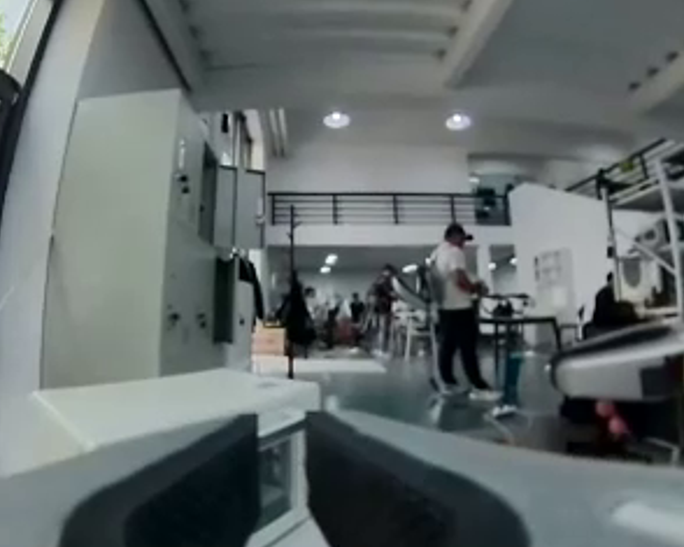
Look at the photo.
Input: closer one? the point at (312, 43) / the point at (175, 187)
Output: The point at (175, 187)
Input: What's the camera's distance to the point at (524, 427)?
Output: 2.30 m
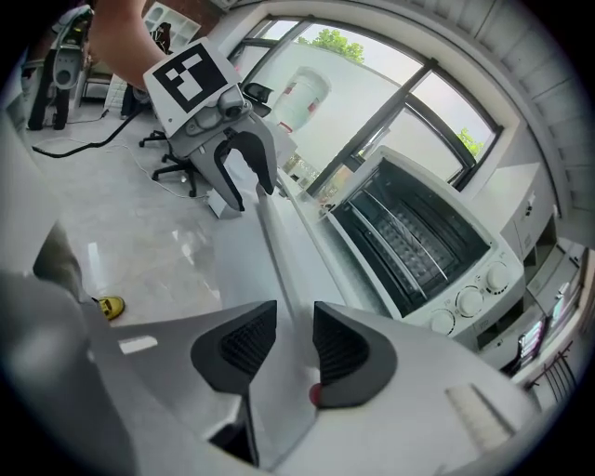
Input: closer one? the point at (342, 318) / the point at (314, 163)
Output: The point at (342, 318)
Input: What's the camera's distance to the point at (377, 166)?
Output: 0.31 m
